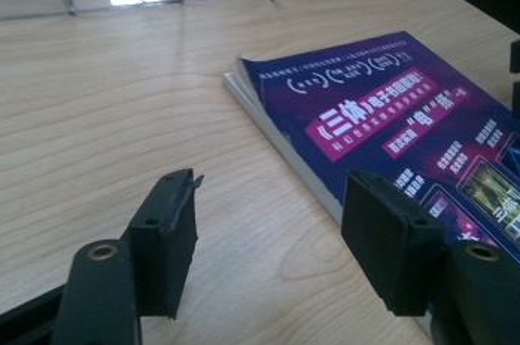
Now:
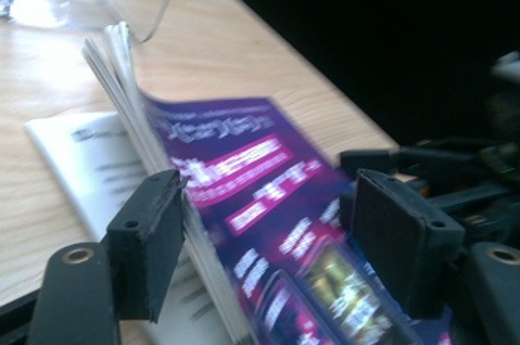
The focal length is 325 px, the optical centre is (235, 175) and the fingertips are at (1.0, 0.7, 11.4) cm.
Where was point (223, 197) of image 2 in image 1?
[378, 127]
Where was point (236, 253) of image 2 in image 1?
[395, 172]
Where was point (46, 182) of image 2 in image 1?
[241, 119]
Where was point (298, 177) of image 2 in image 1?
[445, 105]
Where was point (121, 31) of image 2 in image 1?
out of view
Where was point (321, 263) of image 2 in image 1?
[476, 179]
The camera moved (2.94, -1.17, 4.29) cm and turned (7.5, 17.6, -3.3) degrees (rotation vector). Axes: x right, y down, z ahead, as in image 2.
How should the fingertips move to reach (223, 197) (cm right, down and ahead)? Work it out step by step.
Same point in image 1: (378, 127)
Lens distortion: small
With the camera's turn undone = (378, 127) rotated by (-7.5, -17.6, 3.3) degrees = (270, 177)
Disparity in x = 270 - 223 = 47 px
Pixels from centre = 270 - 235 = 35 px
Depth = (focal length * move right - pixels from centre * move ahead) / disparity = (325 * 2.94 - 35 * 4.29) / 47 = (955.5 - 150.15) / 47 = 805.35 / 47 = 17.1 cm
Right of the camera = (x - centre x) * depth / focal length = (223 - 235) * 17.1 / 325 = -0.6 cm
Down from the camera = (y - centre y) * depth / focal length = (197 - 175) * 17.1 / 325 = 1.2 cm
Offset = (right, down, depth) - fingertips = (-0.6, 1.2, 17.1) - (1.0, 0.7, 11.4) = (-1.6, 0.5, 5.7) cm
Is that point where the fingertips would close? no
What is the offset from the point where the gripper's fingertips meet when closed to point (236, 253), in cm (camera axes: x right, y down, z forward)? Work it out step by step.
Same point in image 1: (395, 172)
Lens distortion: small
With the camera's turn undone = (395, 172) rotated by (-7.5, -17.6, 3.3) degrees = (284, 219)
Disparity in x = 284 - 236 = 48 px
Pixels from centre = 284 - 235 = 49 px
Depth = (focal length * move right - pixels from centre * move ahead) / disparity = (325 * 2.94 - 49 * 4.29) / 48 = (955.5 - 210.21) / 48 = 745.29 / 48 = 15.5 cm
Right of the camera = (x - centre x) * depth / focal length = (236 - 235) * 15.5 / 325 = 0.0 cm
Down from the camera = (y - centre y) * depth / focal length = (253 - 175) * 15.5 / 325 = 3.7 cm
Offset = (right, down, depth) - fingertips = (0.0, 3.7, 15.5) - (1.0, 0.7, 11.4) = (-1.0, 3.0, 4.1) cm
Is that point where the fingertips would close? no
